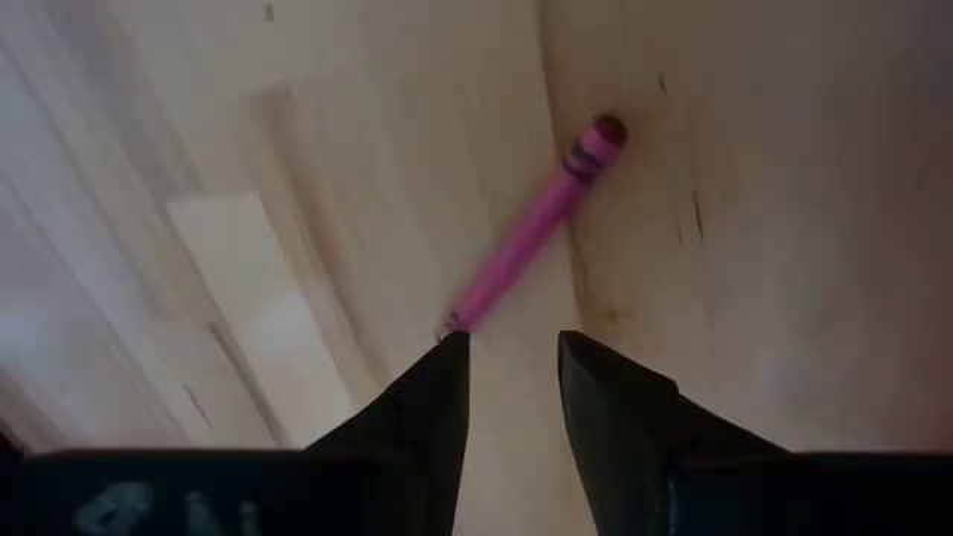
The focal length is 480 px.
* **the magenta crayon distance from fingertips:** 0.03 meters
